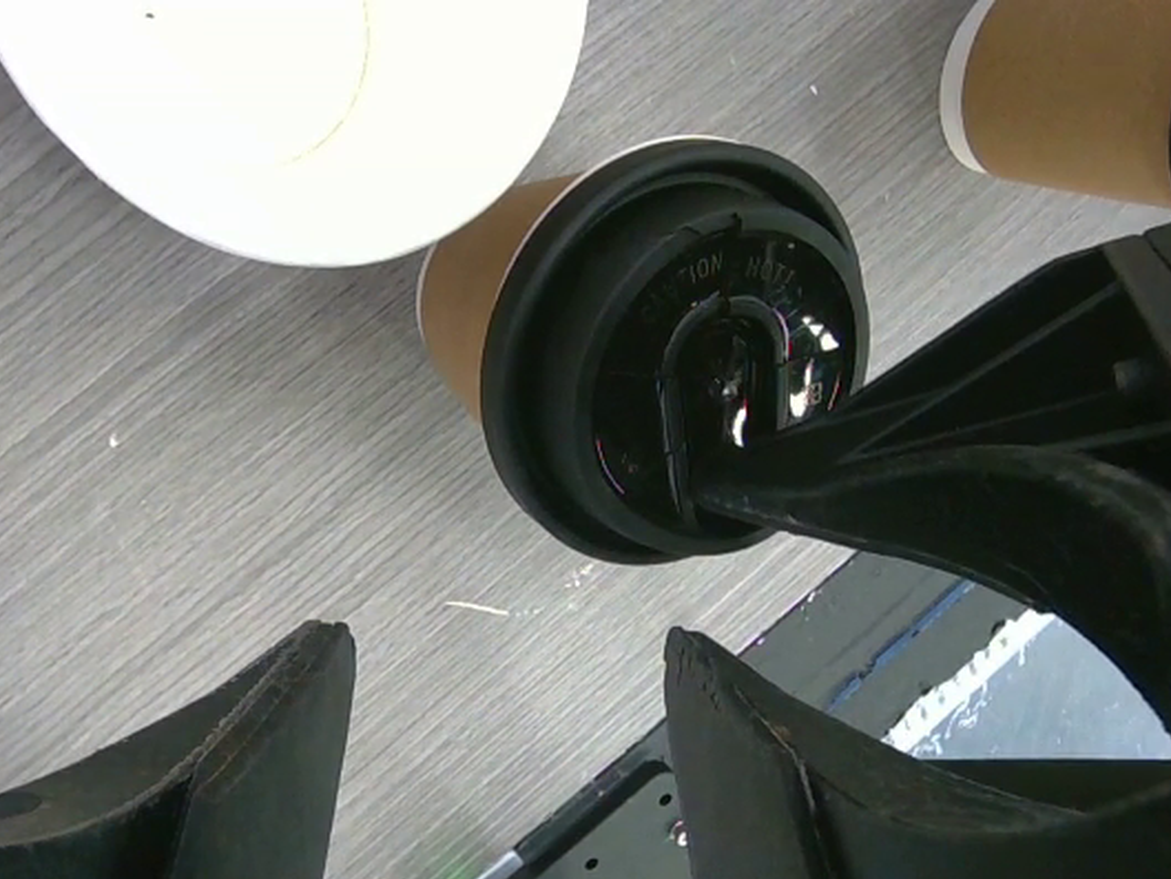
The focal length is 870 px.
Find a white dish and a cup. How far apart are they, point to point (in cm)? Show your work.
White dish: pixel (288, 131), depth ≈ 20.3 cm
Cup: pixel (647, 311), depth ≈ 15.7 cm
Gap in the image plane ≈ 9.5 cm
Depth gap = 20.3 - 15.7 = 4.6 cm
Total distance = sqrt(gap in the image plane^2 + depth gap^2) = sqrt(9.5^2 + 4.6^2) = 10.6 cm
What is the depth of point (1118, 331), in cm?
12.3
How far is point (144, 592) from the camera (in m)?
0.25
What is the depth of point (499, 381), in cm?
16.5
